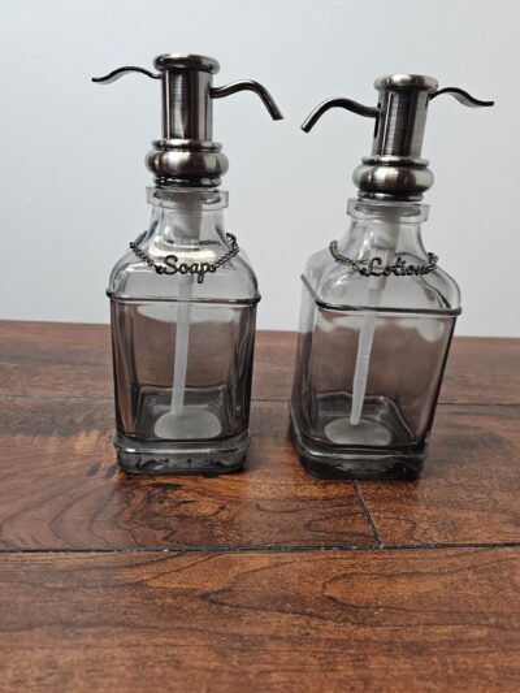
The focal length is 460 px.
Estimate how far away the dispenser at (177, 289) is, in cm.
25.8
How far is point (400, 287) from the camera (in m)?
0.227
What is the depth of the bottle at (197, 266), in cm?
25.8
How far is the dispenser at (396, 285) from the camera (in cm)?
26.6
